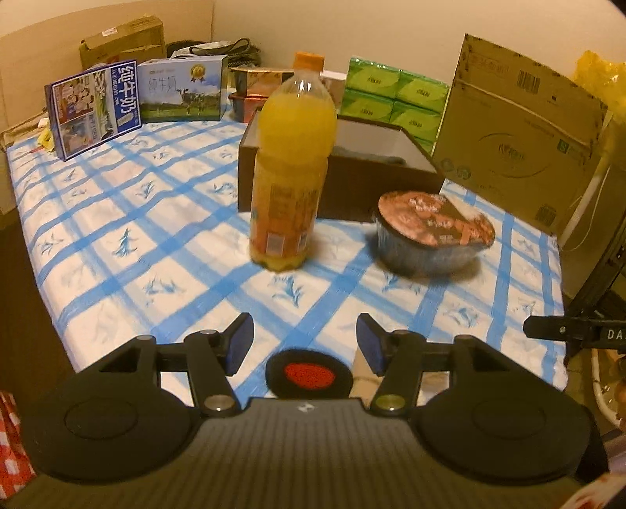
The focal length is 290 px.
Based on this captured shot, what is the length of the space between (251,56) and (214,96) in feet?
2.69

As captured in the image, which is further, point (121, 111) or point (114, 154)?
point (121, 111)

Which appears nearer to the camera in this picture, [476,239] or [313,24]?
[476,239]

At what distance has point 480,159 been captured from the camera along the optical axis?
62.7cm

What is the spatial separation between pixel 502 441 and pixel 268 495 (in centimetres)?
4.6

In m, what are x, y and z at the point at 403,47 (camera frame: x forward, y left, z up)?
(1.026, -0.436, 0.892)

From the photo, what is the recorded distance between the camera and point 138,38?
0.96m

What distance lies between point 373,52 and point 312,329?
51.25 inches

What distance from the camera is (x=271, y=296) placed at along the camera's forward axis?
36.6cm

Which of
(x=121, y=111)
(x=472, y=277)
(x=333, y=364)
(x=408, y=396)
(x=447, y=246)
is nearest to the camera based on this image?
(x=408, y=396)

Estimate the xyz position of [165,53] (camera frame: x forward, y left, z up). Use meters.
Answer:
(1.168, 0.743, 1.036)

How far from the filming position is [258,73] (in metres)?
0.73

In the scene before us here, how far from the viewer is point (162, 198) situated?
0.49 meters

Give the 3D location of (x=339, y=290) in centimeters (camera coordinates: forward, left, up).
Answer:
(38.9, -4.6, -5.7)

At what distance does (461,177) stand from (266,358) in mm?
674

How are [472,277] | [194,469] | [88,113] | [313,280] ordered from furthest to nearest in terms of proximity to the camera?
[88,113], [472,277], [313,280], [194,469]

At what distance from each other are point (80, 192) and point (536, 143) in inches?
40.87

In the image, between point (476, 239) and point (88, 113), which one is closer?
point (476, 239)

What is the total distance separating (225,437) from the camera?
4.8 centimetres

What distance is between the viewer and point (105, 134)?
2.144 feet

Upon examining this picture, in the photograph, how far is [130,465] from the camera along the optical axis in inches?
1.39

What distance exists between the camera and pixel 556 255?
533 mm

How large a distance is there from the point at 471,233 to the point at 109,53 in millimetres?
1536
